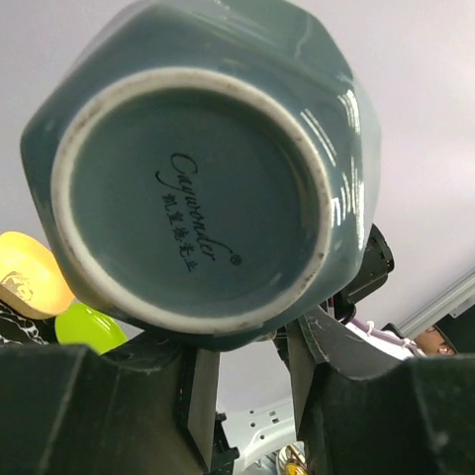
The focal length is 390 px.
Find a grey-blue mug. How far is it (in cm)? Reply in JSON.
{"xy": [201, 157], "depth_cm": 7.6}
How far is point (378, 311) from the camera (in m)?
0.81
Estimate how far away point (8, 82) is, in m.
0.63
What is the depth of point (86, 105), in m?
0.07
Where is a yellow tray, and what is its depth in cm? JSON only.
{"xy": [18, 269], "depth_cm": 59.4}
